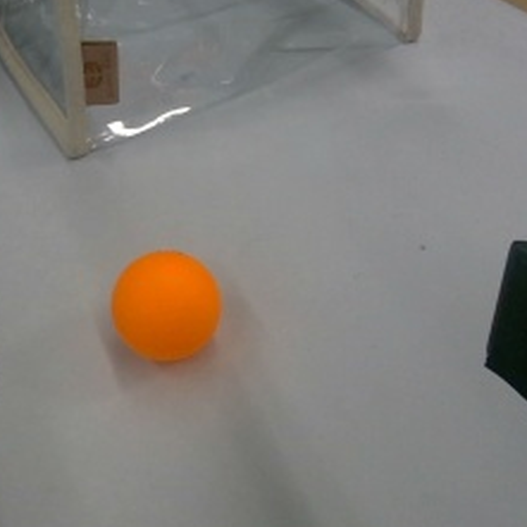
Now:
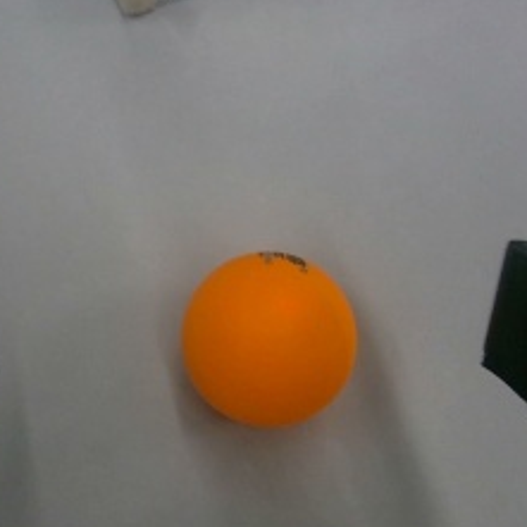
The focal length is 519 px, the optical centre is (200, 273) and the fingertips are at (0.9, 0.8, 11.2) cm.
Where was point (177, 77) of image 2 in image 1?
[105, 188]
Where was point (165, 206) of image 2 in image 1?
[99, 260]
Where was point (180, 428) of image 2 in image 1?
[118, 387]
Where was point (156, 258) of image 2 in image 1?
[96, 289]
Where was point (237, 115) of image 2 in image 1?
[145, 205]
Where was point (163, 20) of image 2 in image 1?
[94, 160]
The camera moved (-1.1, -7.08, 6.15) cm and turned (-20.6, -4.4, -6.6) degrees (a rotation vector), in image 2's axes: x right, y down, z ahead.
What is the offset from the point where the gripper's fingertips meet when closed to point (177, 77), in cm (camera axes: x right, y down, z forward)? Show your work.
In image 1: (105, 188)
Lens distortion: small
With the camera's turn undone = (105, 188) rotated by (20.6, 4.4, 6.6) degrees = (159, -33)
Disparity in y = -33 - 77 = -110 px
Pixels from centre = -33 - 273 = -306 px
Depth = (focal length * move down - pixels from centre * move ahead) / disparity = (519 * (-7.08) - (-306) * 6.15) / (-110) = (-3674.52 - (-1881.9)) / (-110) = -1792.62 / (-110) = 16.3 cm
Right of the camera = (x - centre x) * depth / focal length = (177 - 200) * 16.3 / 519 = -0.7 cm
Down from the camera = (y - centre y) * depth / focal length = (77 - 273) * 16.3 / 519 = -6.2 cm
Offset = (right, down, depth) - fingertips = (-0.7, -6.2, 16.3) - (0.9, 0.8, 11.2) = (-1.6, -7.0, 5.1) cm
Would closing now pinch that exact spot? no
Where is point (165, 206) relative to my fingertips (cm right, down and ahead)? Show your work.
In image 1: (99, 260)
Lens distortion: small
With the camera's turn undone = (99, 260) rotated by (20.6, 4.4, 6.6) degrees = (147, 54)
Disparity in y = 54 - 206 = -152 px
Pixels from centre = 54 - 273 = -219 px
Depth = (focal length * move down - pixels from centre * move ahead) / disparity = (519 * (-7.08) - (-219) * 6.15) / (-152) = (-3674.52 - (-1346.85)) / (-152) = -2327.67 / (-152) = 15.3 cm
Right of the camera = (x - centre x) * depth / focal length = (165 - 200) * 15.3 / 519 = -1.0 cm
Down from the camera = (y - centre y) * depth / focal length = (206 - 273) * 15.3 / 519 = -2.0 cm
Offset = (right, down, depth) - fingertips = (-1.0, -2.0, 15.3) - (0.9, 0.8, 11.2) = (-1.9, -2.8, 4.1) cm
Would closing now pinch that exact spot? no
